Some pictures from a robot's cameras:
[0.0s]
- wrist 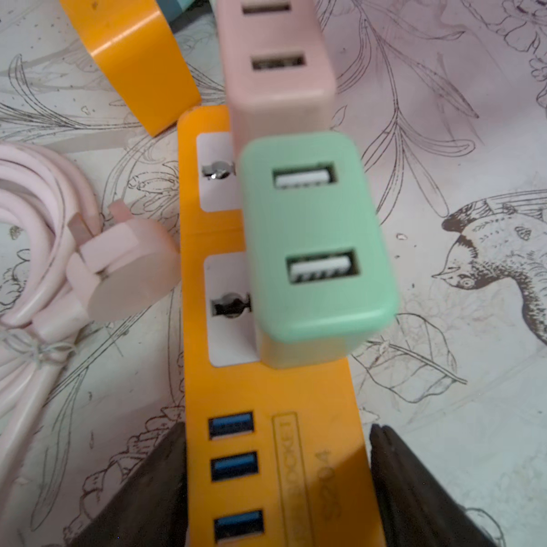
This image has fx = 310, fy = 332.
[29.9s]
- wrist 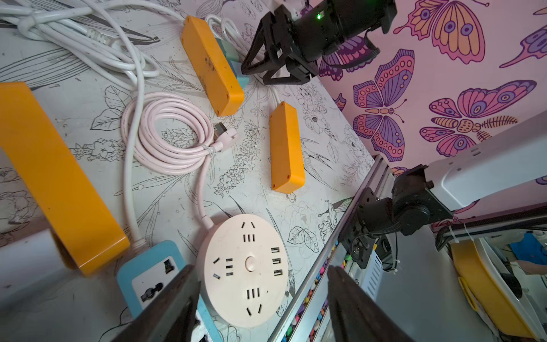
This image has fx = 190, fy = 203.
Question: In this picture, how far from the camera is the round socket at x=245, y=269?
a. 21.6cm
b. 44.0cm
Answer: a

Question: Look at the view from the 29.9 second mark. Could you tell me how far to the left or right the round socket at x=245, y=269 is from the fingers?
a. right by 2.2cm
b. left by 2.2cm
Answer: b

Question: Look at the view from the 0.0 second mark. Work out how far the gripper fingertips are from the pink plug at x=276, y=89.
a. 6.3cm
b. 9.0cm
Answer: b

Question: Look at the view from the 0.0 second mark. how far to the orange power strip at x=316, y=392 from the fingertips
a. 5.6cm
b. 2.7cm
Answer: b

